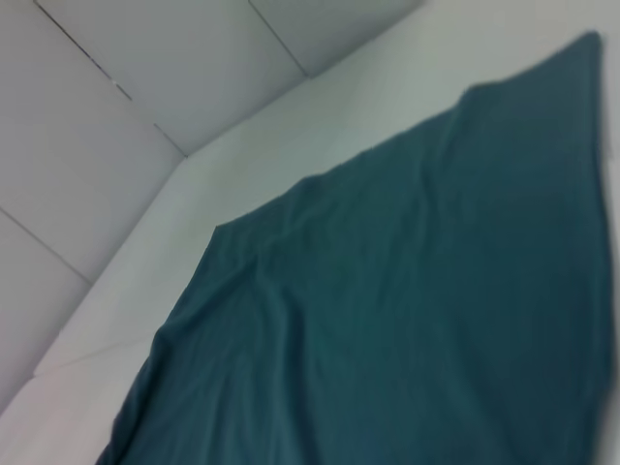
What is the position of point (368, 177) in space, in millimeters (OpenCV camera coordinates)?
(57, -62, 635)

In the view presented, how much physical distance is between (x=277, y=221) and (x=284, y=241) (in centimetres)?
5.9

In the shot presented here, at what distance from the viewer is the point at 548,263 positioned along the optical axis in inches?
14.64

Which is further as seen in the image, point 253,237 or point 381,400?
point 253,237

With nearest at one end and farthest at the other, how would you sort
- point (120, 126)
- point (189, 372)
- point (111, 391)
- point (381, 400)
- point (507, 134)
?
1. point (381, 400)
2. point (507, 134)
3. point (189, 372)
4. point (111, 391)
5. point (120, 126)

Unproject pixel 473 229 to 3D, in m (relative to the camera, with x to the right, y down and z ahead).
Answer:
(0.120, -0.004, 0.448)

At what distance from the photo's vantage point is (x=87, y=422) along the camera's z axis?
2.192ft

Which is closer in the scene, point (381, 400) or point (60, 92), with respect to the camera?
point (381, 400)

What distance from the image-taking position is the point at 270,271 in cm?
62.4

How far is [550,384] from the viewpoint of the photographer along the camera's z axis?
1.014 feet

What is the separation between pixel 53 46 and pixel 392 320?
40.18 inches

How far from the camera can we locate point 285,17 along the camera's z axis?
1027 millimetres

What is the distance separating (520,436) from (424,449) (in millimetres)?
56

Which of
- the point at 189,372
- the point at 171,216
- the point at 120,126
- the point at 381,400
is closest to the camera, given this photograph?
the point at 381,400

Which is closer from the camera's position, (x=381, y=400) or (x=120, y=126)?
(x=381, y=400)

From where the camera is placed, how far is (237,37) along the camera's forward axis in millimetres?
1081

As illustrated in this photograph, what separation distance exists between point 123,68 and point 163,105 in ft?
0.341

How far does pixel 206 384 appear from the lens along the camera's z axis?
54.8cm

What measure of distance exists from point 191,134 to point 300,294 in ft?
2.724

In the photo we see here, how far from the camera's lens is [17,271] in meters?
1.017

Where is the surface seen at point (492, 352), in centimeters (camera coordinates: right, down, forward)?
(10.4, 6.9, 34.7)

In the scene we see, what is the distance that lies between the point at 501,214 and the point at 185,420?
32.5 cm

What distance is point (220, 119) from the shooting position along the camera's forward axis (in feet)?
4.062
